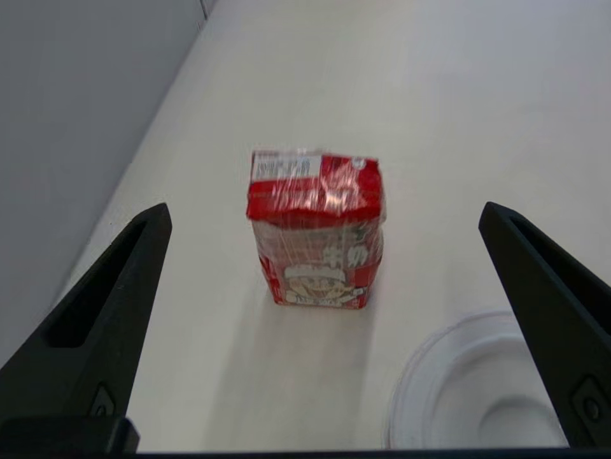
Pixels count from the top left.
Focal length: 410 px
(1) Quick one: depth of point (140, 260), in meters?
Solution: 0.095
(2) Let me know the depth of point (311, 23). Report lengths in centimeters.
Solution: 34.1
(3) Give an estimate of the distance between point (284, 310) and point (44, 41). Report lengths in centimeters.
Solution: 18.4
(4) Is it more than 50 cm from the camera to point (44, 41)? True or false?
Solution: False.
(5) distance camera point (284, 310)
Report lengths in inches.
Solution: 8.7
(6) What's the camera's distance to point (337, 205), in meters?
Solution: 0.145
